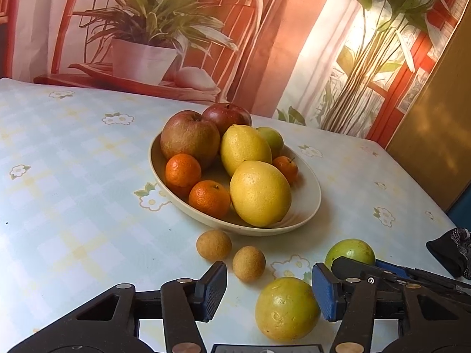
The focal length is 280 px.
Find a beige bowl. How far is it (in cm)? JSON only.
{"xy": [310, 208], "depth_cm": 29.2}
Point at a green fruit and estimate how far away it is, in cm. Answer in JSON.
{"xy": [349, 252], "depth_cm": 22.7}
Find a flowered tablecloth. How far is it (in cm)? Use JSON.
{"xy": [70, 182], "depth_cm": 22.0}
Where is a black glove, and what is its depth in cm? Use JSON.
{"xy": [462, 256], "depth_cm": 33.8}
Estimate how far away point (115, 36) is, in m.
0.406
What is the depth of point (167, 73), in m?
0.490
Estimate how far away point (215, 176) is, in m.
0.302
